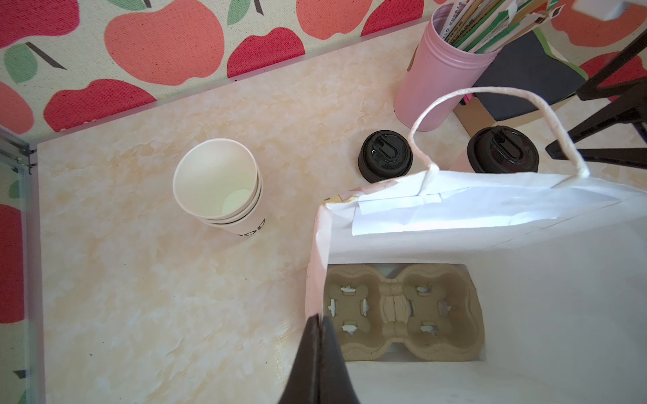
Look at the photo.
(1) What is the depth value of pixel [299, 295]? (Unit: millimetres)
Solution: About 338 millimetres from the camera.
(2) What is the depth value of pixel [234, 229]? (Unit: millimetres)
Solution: About 294 millimetres from the camera.
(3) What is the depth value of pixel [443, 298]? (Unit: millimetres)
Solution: About 312 millimetres from the camera.
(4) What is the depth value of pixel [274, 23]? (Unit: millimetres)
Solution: About 454 millimetres from the camera.
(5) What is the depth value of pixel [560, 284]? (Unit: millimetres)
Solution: About 199 millimetres from the camera.
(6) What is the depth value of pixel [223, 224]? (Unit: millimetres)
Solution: About 255 millimetres from the camera.
